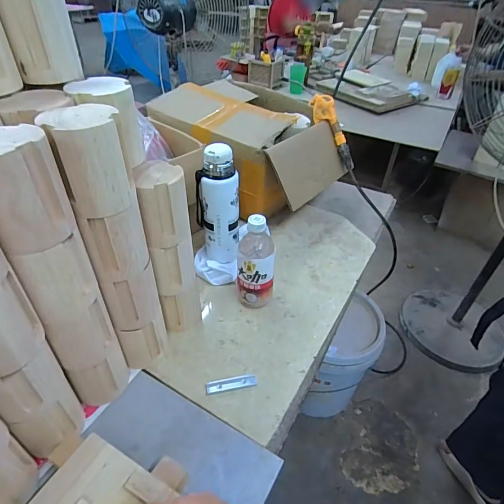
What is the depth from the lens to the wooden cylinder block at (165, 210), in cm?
49.5
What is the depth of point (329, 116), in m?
0.858
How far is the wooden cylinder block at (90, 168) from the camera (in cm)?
37.4
